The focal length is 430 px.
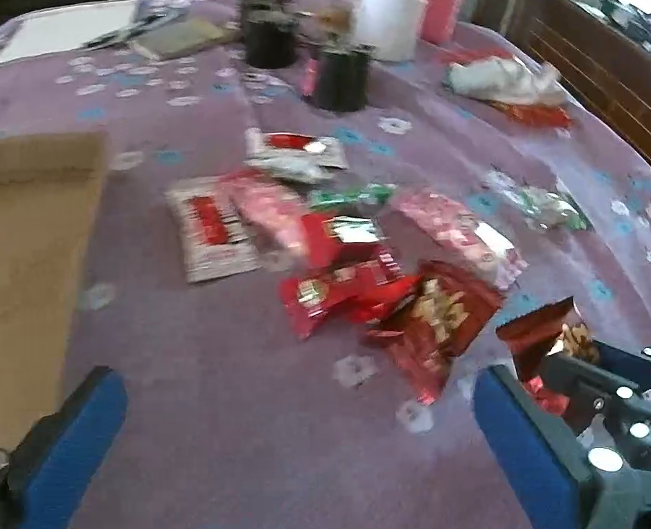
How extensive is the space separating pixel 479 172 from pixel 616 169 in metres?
0.214

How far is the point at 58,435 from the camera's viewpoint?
0.072 metres

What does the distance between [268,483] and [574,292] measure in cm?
24.2

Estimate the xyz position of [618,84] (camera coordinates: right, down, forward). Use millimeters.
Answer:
(776, -453, 851)

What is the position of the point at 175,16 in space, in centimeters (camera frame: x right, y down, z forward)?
(-20.3, -34.1, 49.0)

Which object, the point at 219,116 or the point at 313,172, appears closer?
the point at 313,172

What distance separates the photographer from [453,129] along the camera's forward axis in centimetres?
37.7

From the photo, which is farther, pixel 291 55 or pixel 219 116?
pixel 291 55

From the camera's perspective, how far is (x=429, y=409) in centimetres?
20.2

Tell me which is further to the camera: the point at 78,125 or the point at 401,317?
the point at 78,125

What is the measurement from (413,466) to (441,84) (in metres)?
0.406

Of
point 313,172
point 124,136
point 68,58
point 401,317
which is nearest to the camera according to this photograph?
point 401,317

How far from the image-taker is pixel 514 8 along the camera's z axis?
1.256 metres

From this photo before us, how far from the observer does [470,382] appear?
215 mm

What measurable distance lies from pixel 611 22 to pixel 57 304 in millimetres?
1364

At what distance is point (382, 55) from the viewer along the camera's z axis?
1.561ft

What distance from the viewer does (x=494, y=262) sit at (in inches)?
10.24

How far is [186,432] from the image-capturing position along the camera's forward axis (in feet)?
0.572

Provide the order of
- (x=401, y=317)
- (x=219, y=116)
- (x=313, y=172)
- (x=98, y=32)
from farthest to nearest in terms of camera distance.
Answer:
(x=98, y=32) → (x=219, y=116) → (x=313, y=172) → (x=401, y=317)

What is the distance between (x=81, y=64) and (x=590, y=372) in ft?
1.747

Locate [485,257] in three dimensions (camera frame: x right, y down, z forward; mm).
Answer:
(103, -4, 262)

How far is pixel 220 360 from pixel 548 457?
0.532 ft

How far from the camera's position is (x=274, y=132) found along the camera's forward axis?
0.332m
